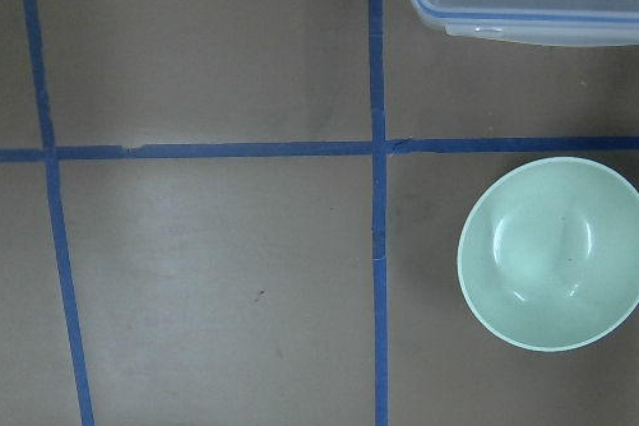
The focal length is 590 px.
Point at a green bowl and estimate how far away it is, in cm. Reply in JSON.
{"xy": [558, 244], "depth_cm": 45.4}
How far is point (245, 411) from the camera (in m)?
0.493
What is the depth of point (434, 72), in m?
0.428
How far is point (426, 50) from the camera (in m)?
0.425
